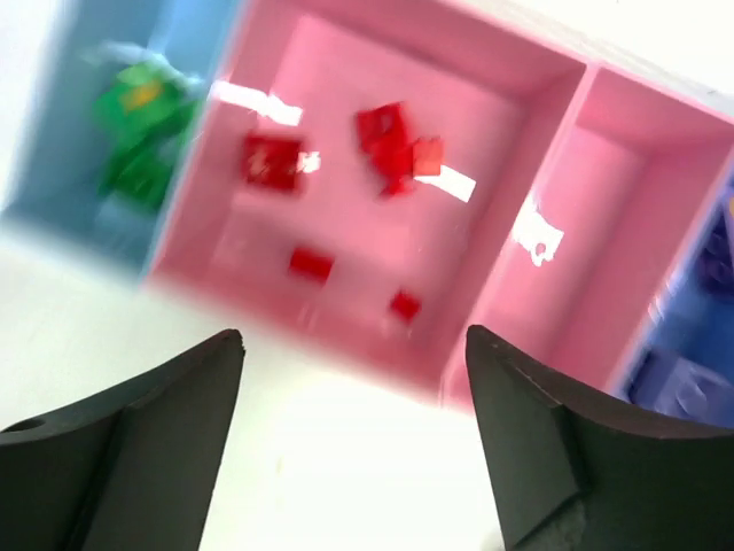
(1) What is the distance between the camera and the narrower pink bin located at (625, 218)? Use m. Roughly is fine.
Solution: 0.26m
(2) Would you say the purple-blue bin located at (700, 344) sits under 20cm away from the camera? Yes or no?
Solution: no
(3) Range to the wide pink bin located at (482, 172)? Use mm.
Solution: 262mm
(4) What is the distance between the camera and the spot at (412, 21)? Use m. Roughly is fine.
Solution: 0.22m
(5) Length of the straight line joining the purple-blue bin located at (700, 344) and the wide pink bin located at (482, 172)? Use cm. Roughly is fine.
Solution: 16cm
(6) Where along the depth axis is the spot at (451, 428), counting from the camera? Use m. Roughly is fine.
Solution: 0.29m
